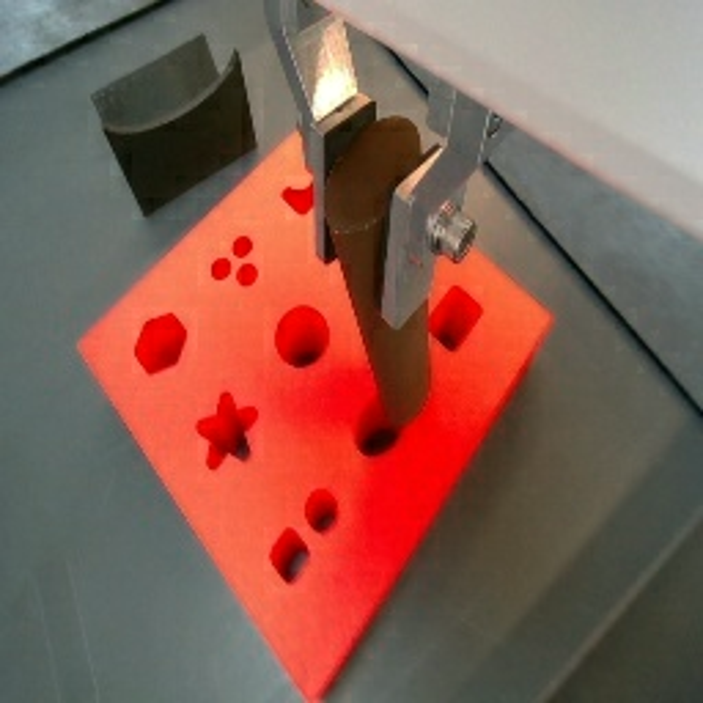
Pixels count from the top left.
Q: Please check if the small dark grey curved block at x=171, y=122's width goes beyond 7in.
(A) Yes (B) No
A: B
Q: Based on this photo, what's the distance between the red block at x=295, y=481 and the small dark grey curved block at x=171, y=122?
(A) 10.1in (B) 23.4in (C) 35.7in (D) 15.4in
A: A
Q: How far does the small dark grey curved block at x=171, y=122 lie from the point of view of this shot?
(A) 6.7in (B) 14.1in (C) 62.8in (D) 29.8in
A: B
